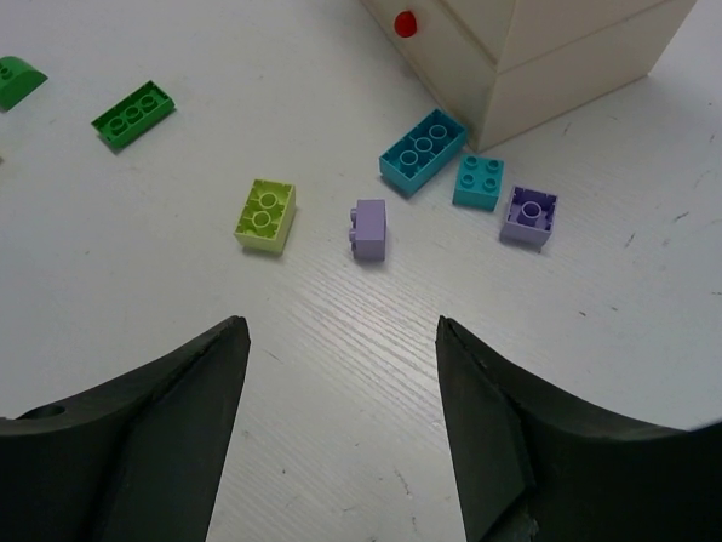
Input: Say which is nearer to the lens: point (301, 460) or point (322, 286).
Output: Point (301, 460)
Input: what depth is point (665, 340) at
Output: 0.307 metres
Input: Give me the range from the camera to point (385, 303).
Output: 0.330 metres
